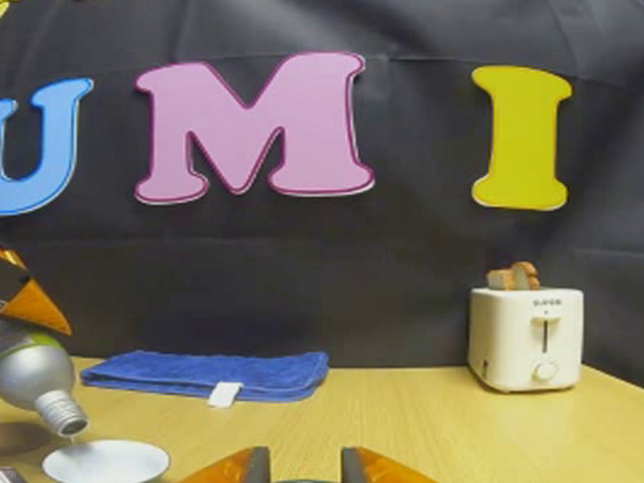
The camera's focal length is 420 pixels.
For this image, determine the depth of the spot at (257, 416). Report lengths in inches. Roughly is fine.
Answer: Roughly 16 in
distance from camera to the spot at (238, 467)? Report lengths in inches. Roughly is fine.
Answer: Roughly 4 in
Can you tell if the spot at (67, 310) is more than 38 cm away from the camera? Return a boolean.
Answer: True
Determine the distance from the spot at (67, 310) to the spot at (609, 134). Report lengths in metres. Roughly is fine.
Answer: Roughly 1.07 m
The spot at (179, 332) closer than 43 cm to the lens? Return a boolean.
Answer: False
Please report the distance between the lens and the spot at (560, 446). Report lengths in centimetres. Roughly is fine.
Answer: Roughly 28 cm
